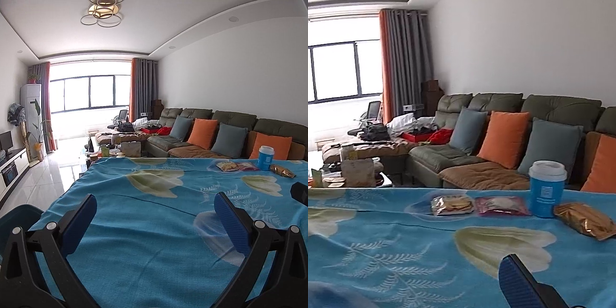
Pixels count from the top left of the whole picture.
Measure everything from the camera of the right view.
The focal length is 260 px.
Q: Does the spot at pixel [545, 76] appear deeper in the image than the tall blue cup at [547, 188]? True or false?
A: true
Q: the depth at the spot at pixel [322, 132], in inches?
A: 159 inches.
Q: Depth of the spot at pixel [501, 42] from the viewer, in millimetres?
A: 2243 millimetres, roughly.
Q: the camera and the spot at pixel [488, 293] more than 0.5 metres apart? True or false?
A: false
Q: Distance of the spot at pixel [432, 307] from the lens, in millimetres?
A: About 180 millimetres from the camera.
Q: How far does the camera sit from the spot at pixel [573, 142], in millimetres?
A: That's 1284 millimetres.
